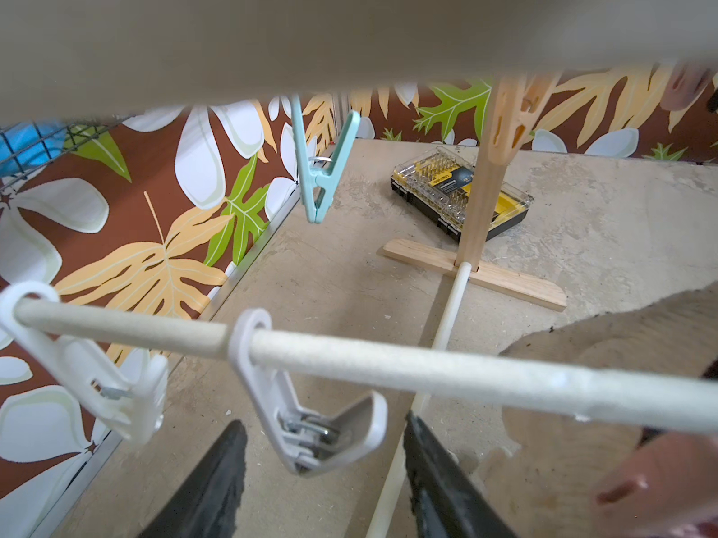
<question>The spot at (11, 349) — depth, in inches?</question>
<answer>9.2 inches</answer>
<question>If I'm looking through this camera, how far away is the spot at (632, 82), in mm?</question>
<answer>542 millimeters</answer>
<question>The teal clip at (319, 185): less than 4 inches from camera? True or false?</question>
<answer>False</answer>
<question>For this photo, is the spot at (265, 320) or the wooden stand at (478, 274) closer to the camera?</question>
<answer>The spot at (265, 320)</answer>
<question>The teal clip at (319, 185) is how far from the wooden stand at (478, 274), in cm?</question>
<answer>30.0 centimeters</answer>
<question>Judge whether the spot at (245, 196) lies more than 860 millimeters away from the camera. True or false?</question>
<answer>False</answer>
